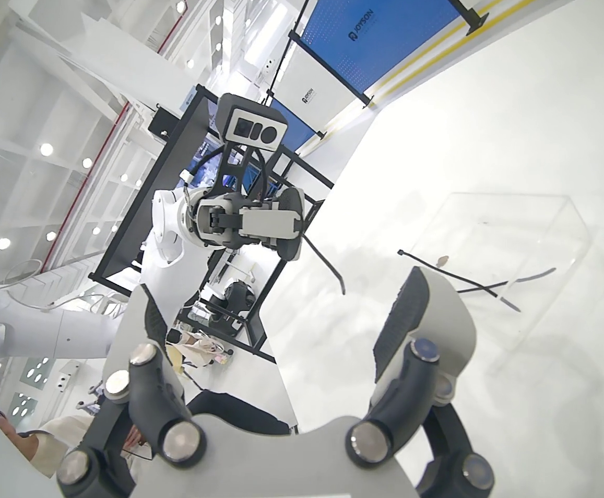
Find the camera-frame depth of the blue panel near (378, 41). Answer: In this image, the depth of the blue panel near (378, 41) is roughly 191.6 cm.
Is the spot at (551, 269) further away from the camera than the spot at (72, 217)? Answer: No.
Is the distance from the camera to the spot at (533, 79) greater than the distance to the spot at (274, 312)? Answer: No.
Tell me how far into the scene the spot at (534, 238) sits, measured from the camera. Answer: The camera sees the spot at (534, 238) at a depth of 19.8 cm.
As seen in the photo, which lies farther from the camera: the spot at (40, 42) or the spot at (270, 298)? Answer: Of the two, the spot at (40, 42) and the spot at (270, 298), the farther is the spot at (40, 42).
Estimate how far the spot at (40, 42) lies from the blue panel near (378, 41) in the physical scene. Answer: The Euclidean distance from the blue panel near (378, 41) to the spot at (40, 42) measures 295.5 cm.
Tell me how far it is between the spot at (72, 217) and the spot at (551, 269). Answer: The actual distance between the spot at (72, 217) and the spot at (551, 269) is close to 499.9 cm.
